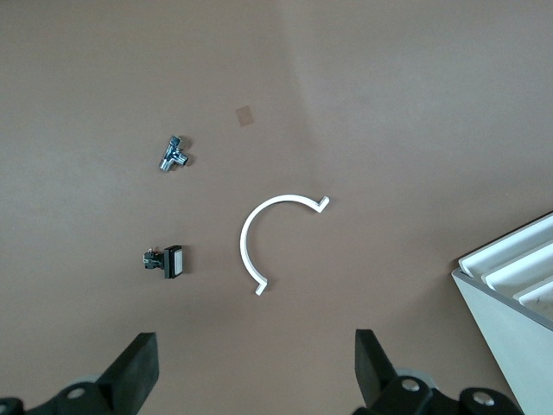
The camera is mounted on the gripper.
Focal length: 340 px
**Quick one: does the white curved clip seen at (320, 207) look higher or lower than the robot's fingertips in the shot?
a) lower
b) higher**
b

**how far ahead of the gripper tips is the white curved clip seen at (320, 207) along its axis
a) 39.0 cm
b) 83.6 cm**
a

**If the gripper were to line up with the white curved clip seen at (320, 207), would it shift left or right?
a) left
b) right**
b

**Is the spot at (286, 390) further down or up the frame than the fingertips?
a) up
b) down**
b

